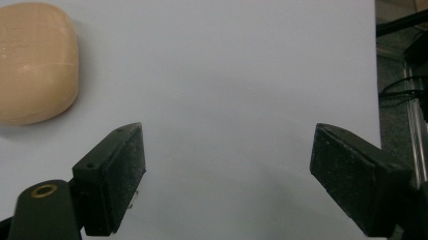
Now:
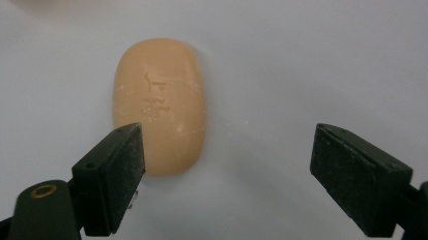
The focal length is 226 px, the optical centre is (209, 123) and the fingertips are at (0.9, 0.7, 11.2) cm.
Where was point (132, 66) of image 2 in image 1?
out of view
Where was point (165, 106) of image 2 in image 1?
[23, 44]
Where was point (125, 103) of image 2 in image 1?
out of view
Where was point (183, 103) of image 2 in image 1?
[45, 41]
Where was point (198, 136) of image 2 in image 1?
[65, 68]
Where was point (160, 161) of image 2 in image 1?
[15, 95]
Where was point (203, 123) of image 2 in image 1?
[74, 61]
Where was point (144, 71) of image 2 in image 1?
[3, 21]
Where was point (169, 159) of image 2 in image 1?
[27, 91]
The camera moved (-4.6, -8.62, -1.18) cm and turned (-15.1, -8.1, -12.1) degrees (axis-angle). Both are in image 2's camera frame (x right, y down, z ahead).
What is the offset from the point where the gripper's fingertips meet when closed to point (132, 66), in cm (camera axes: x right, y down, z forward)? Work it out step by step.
Same point in image 1: out of view, so can't triangulate
Depth ≈ 14.0 cm
Right of the camera = (x − centre x) × depth ÷ focal length = (132 − 209) × 14.0 ÷ 226 = -4.8 cm
Down from the camera = (y − centre y) × depth ÷ focal length = (66 − 123) × 14.0 ÷ 226 = -3.5 cm
From the fingertips = (right, down, depth) − fingertips = (-4.8, -3.5, 14.0) − (0.9, 0.7, 11.2) = (-5.7, -4.2, 2.8) cm
Between the fingers? no
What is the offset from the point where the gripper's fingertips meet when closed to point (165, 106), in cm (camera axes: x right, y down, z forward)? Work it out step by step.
Same point in image 1: (23, 44)
Lens distortion: small
With the camera's turn undone = (23, 44) rotated by (15.1, 8.1, 12.1) degrees = (75, -57)
Disparity in y = -57 − 106 = -163 px
Pixels from centre = -57 − 123 = -180 px
Depth = (focal length × move down − pixels from centre × move ahead) ÷ disparity = (226 × (-8.62) − (-180) × (-1.18)) ÷ (-163) = (-1948.12 − 212.4) ÷ (-163) = -2160.52 ÷ (-163) = 13.3 cm
Right of the camera = (x − centre x) × depth ÷ focal length = (165 − 209) × 13.3 ÷ 226 = -2.6 cm
Down from the camera = (y − centre y) × depth ÷ focal length = (106 − 123) × 13.3 ÷ 226 = -1.0 cm
From the fingertips = (right, down, depth) − fingertips = (-2.6, -1.0, 13.3) − (0.9, 0.7, 11.2) = (-3.5, -1.7, 2.1) cm
Between the fingers? no
